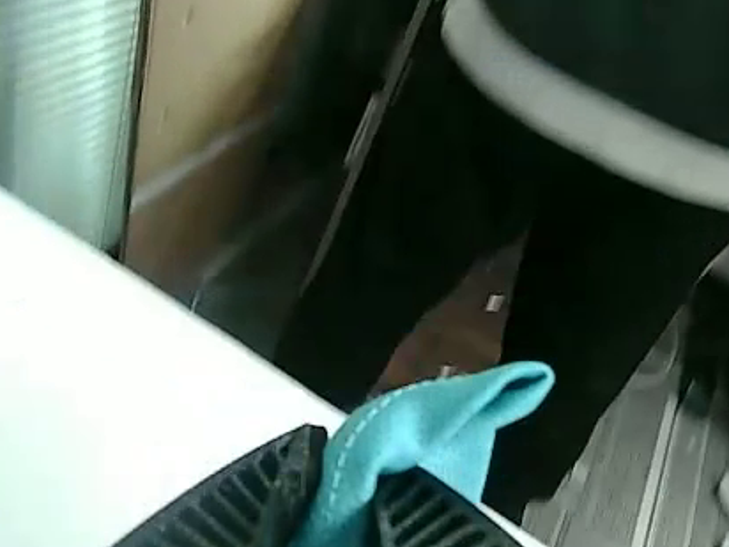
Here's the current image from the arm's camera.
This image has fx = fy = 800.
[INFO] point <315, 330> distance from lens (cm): 103.3
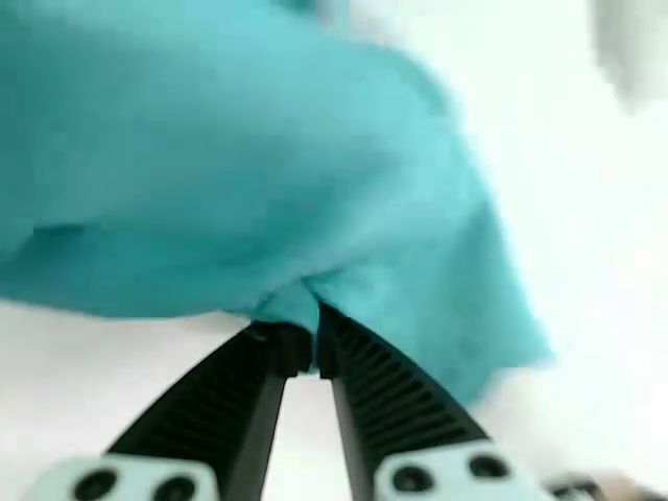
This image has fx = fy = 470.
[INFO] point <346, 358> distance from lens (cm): 10.6
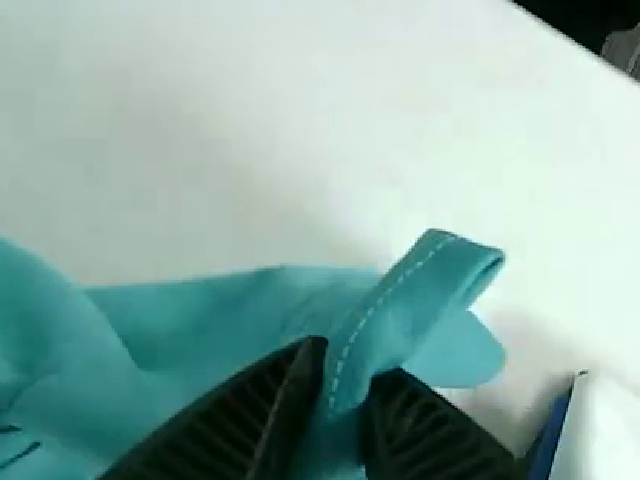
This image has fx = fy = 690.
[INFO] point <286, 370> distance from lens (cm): 12.5
